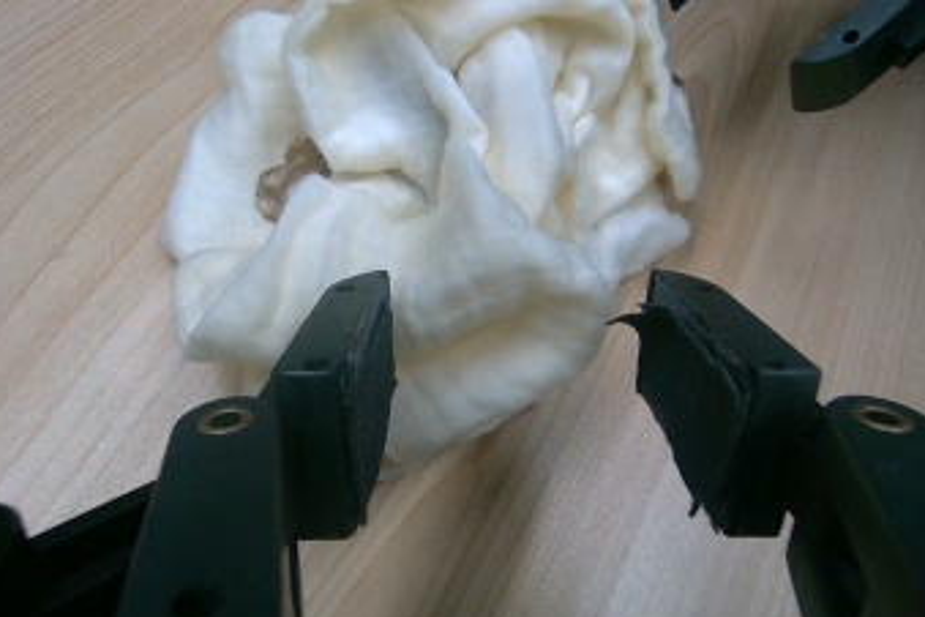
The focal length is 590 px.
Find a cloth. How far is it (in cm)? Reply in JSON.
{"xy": [492, 116], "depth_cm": 10.7}
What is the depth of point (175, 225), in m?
0.140
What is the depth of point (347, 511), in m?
0.074
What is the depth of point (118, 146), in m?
0.161
